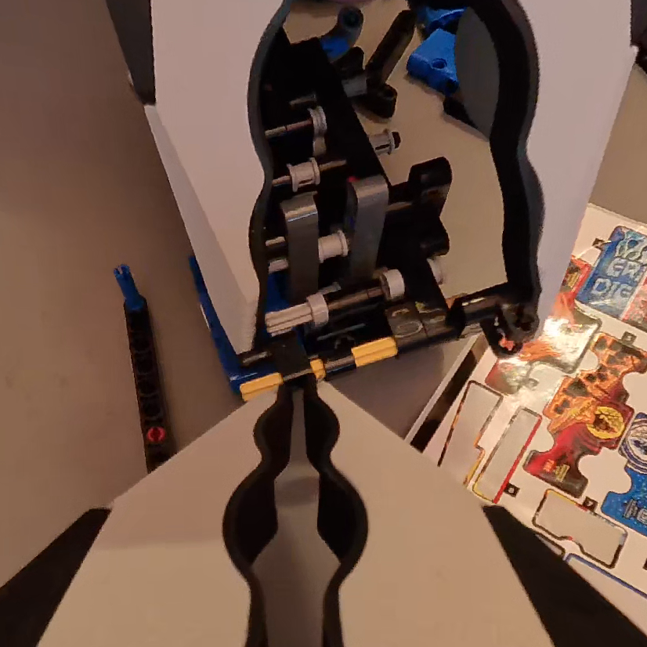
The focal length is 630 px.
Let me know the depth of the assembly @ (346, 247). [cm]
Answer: About 17.1 cm from the camera.
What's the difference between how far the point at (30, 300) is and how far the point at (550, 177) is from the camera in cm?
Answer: The gap is 7.4 cm.
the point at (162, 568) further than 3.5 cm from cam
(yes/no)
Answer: Yes
